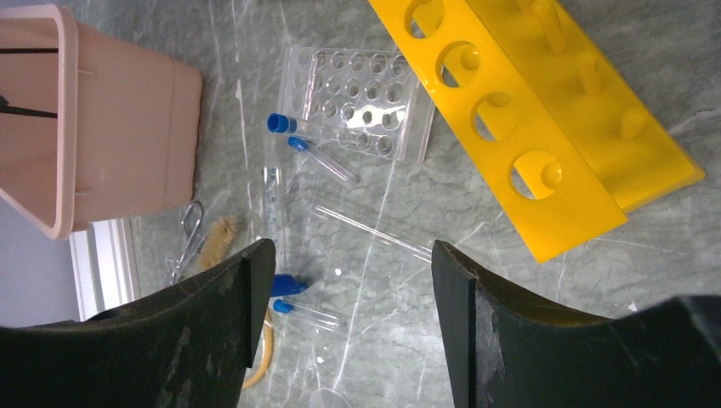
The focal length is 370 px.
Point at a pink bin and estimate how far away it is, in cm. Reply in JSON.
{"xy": [99, 163], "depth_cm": 34.8}
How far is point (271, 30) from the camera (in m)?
0.37
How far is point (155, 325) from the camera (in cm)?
6.7
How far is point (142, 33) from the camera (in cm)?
51.6
